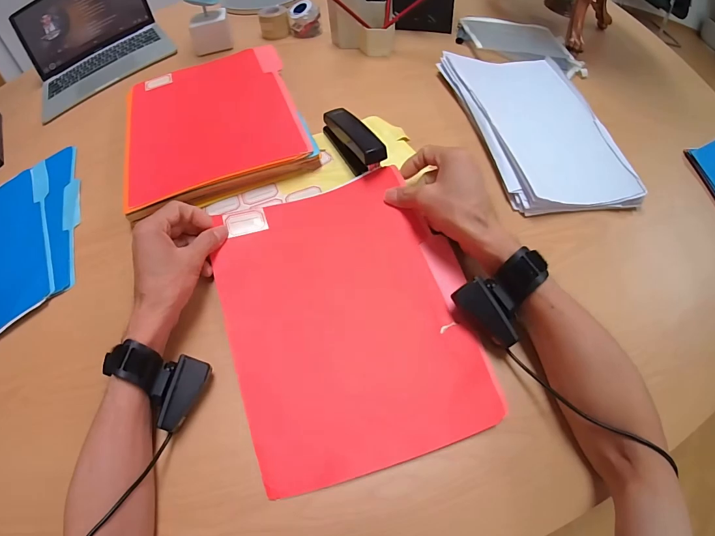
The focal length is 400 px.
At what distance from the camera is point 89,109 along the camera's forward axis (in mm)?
564

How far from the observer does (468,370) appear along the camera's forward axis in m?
0.351

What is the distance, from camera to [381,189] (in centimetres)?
44.6

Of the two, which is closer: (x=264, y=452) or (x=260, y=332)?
(x=264, y=452)

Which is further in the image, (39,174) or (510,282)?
(39,174)

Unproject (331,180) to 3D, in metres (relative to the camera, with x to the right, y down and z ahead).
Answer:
(-0.028, -0.102, 0.460)

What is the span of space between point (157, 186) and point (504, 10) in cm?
86.6

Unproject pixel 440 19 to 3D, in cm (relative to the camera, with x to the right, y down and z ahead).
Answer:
(17.3, -45.9, 63.2)

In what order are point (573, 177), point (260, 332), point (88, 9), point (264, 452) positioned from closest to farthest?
point (264, 452) → point (260, 332) → point (573, 177) → point (88, 9)

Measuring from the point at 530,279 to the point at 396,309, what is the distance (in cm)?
13.1

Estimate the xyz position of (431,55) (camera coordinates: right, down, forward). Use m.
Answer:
(0.139, -0.360, 0.609)

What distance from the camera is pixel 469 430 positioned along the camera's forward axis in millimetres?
325

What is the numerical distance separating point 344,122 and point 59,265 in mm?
397

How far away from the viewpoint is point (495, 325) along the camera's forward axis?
35.3 cm

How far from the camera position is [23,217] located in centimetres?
44.2

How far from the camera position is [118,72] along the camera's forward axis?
610 millimetres

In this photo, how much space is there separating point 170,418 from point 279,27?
660mm

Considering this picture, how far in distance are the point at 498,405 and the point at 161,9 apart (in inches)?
39.31

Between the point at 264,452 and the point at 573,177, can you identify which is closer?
the point at 264,452

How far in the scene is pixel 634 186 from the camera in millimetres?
435

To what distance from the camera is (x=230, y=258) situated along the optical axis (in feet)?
1.322

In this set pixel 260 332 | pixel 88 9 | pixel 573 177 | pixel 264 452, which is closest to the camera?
pixel 264 452

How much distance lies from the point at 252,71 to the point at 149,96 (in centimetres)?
16.4
